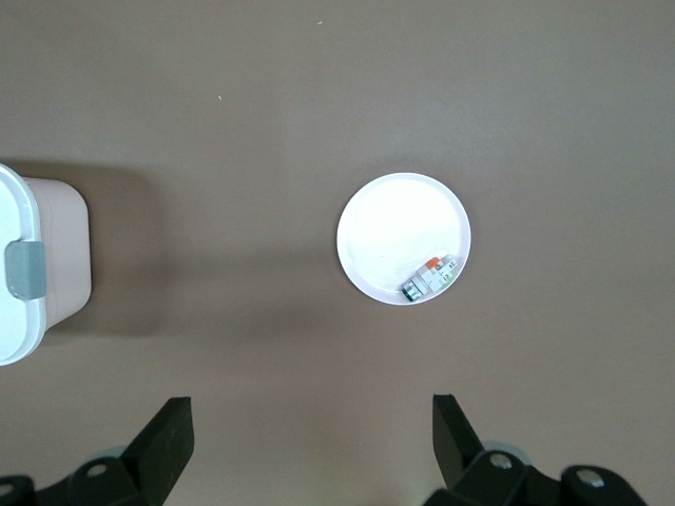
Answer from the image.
wrist-cam fingertip alignment to the white plate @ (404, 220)	4 in right, 2 in up
the white plate forward separation from fingertips along the gripper's pointing direction	16 in
